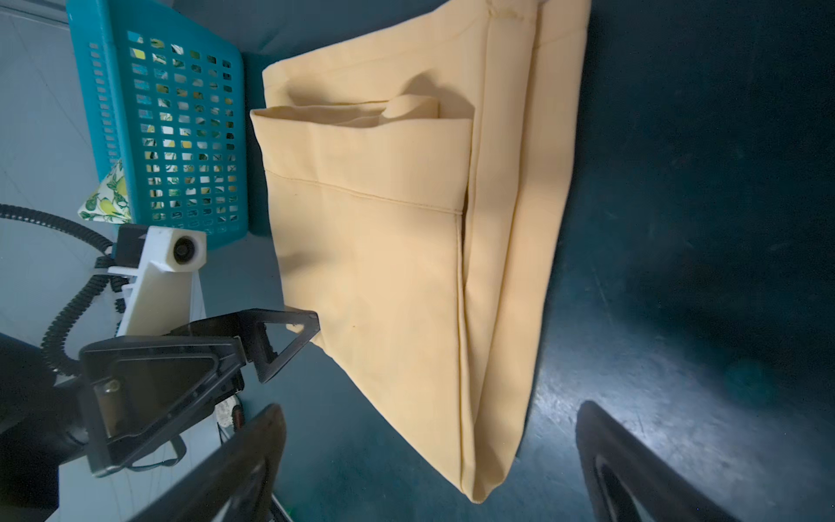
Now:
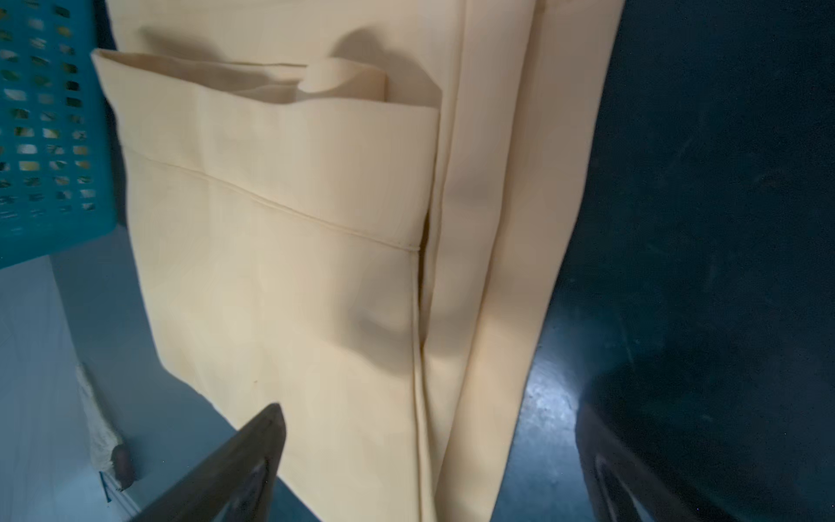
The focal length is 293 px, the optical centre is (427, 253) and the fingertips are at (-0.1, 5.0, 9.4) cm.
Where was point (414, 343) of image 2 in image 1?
[458, 280]
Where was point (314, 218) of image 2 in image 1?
[392, 200]
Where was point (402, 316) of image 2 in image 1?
[450, 261]
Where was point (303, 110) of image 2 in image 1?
[384, 130]
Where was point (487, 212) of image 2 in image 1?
[508, 183]
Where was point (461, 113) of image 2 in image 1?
[485, 121]
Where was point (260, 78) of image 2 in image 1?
[354, 112]
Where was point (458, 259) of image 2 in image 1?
[489, 216]
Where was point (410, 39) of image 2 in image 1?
[454, 77]
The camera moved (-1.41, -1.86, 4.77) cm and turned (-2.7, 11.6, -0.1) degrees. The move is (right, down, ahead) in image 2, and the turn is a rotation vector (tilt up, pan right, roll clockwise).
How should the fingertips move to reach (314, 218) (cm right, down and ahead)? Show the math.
In image 1: (392, 200)
Lens distortion: small, but non-square pixels can throw off triangulation
Depth ≈ 10.7 cm
Right of the camera = (x - centre x) × depth / focal length = (314 - 427) × 10.7 / 293 = -4.1 cm
Down from the camera = (y - centre y) × depth / focal length = (218 - 253) × 10.7 / 293 = -1.3 cm
Offset = (right, down, depth) - fingertips = (-4.1, -1.3, 10.7) - (-0.1, 5.0, 9.4) = (-4.0, -6.3, 1.3) cm
Would the fingertips close on that exact spot? no
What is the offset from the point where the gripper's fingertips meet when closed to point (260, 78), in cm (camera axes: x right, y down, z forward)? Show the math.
In image 1: (354, 112)
Lens distortion: small
Without the rotation = (354, 112) rotated by (2.7, -11.6, 0.1) degrees = (284, 83)
Shift in x = 284 - 260 = 24 px
Pixels from centre = 284 - 427 = -143 px
Depth = (focal length × move right - pixels from centre × move ahead) / shift = (293 × (-1.41) - (-143) × 4.77) / 24 = (-413.13 - (-682.11)) / 24 = 268.98 / 24 = 11.2 cm
Right of the camera ≈ -6.4 cm
Down from the camera ≈ -6.3 cm
Offset = (right, down, depth) - fingertips = (-6.4, -6.3, 11.2) - (-0.1, 5.0, 9.4) = (-6.3, -11.3, 1.8) cm
Would the fingertips close on that exact spot? no
